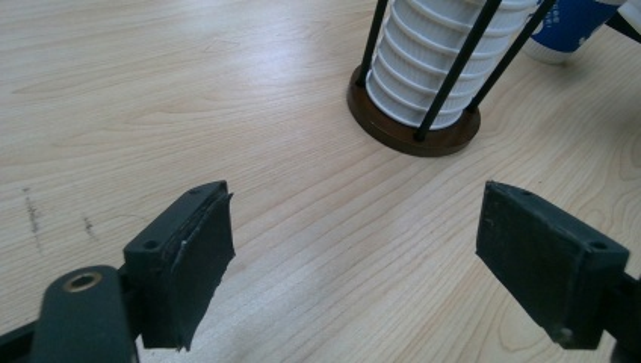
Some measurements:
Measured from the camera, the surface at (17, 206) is 16.6 centimetres away.
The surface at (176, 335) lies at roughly 6.8 centimetres from the camera.
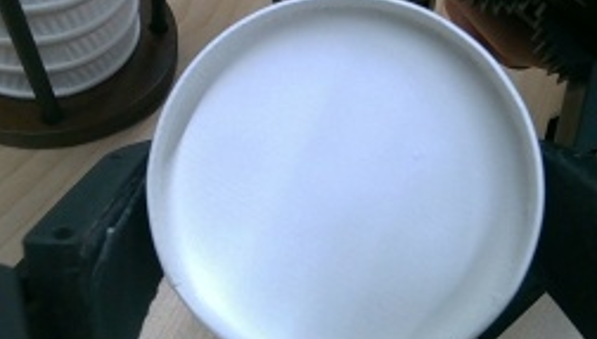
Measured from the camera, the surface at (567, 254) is 8.4 centimetres away.
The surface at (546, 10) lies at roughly 11.8 centimetres from the camera.
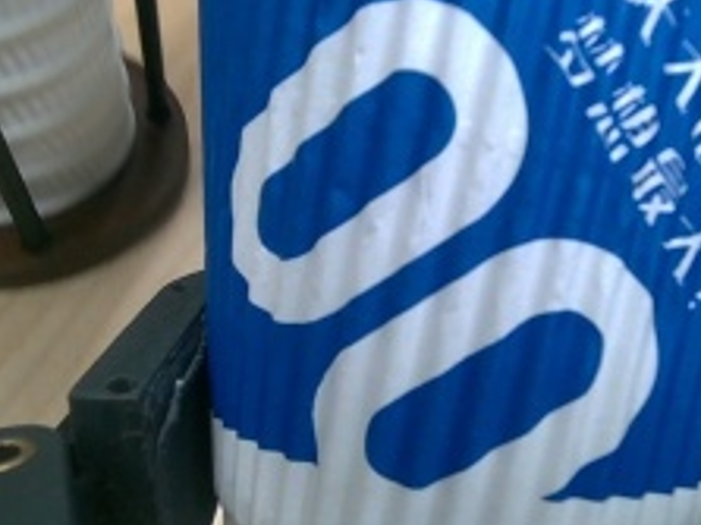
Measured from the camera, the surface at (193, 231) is 22.7 centimetres away.
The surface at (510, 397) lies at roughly 5.8 centimetres from the camera.
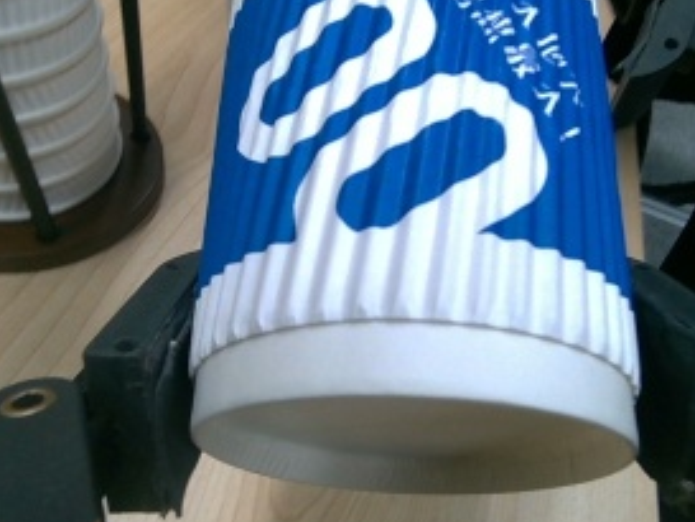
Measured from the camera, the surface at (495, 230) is 5.6 centimetres away.
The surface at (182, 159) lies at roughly 26.0 centimetres from the camera.
